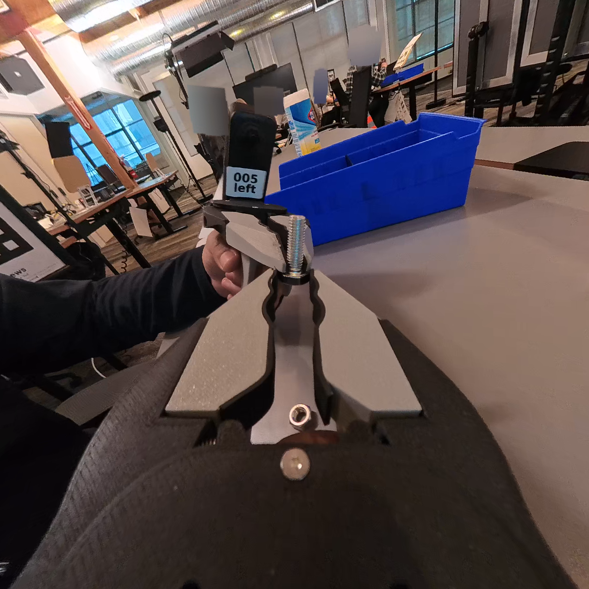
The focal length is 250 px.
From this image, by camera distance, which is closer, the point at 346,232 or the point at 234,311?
the point at 234,311

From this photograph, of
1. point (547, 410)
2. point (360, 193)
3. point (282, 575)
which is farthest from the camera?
point (360, 193)

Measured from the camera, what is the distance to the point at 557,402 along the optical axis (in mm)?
148

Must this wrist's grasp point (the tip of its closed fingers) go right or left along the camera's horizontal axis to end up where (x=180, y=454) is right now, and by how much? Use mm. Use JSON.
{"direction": "left", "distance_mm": 25}

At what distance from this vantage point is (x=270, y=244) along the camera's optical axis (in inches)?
5.82

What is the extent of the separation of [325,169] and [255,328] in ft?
1.639

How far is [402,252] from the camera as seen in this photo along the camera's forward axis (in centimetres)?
31.6

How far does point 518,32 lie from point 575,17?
0.590 feet

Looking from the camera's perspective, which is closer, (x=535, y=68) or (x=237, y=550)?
(x=237, y=550)

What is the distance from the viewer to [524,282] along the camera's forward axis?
220 mm

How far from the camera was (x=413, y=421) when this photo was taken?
0.062 m

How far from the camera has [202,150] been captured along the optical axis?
12.469 feet

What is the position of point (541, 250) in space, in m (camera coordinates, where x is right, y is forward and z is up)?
(0.243, 0.242, 0.043)

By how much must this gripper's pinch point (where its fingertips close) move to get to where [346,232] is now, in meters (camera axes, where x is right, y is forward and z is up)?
(0.081, 0.232, 0.081)

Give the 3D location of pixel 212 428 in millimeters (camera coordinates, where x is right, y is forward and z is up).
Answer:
(-21, 62, -34)

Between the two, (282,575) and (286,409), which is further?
(286,409)

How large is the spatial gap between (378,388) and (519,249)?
0.286 meters

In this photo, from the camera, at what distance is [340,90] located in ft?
12.561

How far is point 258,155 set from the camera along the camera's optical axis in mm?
238

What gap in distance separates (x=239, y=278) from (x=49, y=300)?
0.291 m

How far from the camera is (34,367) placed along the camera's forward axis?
33.1 centimetres

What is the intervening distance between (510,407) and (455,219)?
0.263 m

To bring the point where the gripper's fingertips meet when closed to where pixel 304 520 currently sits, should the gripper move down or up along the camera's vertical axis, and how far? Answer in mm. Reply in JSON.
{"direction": "down", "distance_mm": 53}

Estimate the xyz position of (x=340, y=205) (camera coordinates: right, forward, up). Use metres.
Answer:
(0.065, 0.352, 0.127)

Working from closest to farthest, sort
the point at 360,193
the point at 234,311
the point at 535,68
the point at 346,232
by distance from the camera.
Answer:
1. the point at 234,311
2. the point at 360,193
3. the point at 346,232
4. the point at 535,68

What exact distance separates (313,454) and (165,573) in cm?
2.9

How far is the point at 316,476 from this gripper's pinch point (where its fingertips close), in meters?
0.116
